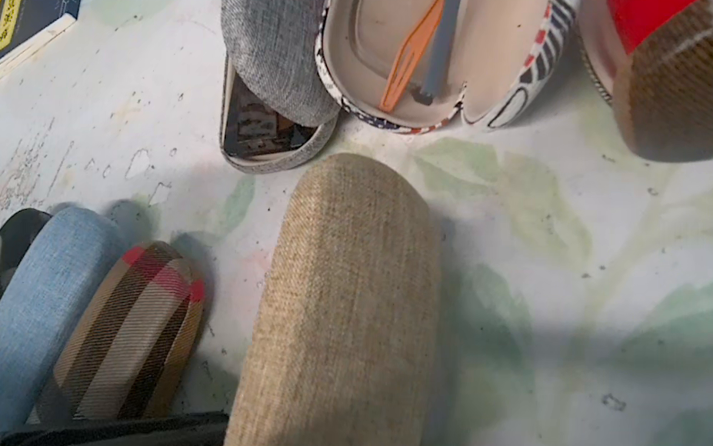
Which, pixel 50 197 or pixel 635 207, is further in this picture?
pixel 50 197

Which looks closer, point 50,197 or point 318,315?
point 318,315

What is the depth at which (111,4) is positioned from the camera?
15.92 inches

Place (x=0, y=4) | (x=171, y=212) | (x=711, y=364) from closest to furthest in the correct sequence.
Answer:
(x=711, y=364), (x=171, y=212), (x=0, y=4)

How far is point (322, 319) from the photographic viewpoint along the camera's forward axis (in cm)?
12.5

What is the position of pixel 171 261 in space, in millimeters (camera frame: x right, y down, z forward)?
(-85, 17, 233)

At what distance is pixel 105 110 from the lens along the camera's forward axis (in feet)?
1.167

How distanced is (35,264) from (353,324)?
202mm

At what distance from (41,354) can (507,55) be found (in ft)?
0.763

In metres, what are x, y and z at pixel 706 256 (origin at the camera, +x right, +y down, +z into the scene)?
(0.100, 0.009, 0.157)

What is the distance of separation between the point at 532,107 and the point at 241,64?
0.349ft

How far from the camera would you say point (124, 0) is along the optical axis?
15.54 inches

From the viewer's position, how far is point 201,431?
17.9cm

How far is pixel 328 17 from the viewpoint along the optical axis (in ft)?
0.624

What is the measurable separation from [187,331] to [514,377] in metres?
0.141

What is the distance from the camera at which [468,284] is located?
18.7 cm

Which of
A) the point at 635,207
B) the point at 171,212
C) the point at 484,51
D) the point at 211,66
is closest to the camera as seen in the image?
the point at 635,207

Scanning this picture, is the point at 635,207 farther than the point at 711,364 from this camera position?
Yes

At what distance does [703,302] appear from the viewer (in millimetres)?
153

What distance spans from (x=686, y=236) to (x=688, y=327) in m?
0.025

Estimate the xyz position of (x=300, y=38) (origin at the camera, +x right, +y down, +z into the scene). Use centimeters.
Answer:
(-2.1, -6.2, 18.9)

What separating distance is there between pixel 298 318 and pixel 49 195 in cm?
31.6

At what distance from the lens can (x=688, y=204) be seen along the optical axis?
163 mm
